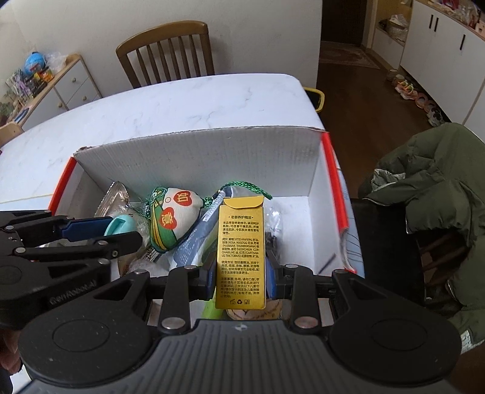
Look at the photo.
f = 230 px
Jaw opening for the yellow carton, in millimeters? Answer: Something like 27 mm.
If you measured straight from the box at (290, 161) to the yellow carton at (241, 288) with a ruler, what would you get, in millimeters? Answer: I'd say 143 mm.
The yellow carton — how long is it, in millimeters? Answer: It's about 68 mm long.
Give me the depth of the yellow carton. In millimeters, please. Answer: Maybe 123 mm.
